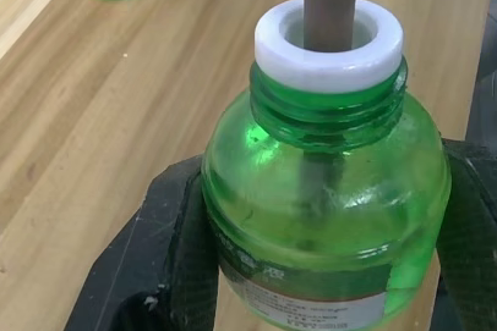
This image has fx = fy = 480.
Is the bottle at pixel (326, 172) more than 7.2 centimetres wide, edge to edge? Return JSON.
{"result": false}

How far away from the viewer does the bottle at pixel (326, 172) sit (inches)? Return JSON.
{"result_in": 2.7}

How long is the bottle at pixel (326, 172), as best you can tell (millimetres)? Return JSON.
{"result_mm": 56}

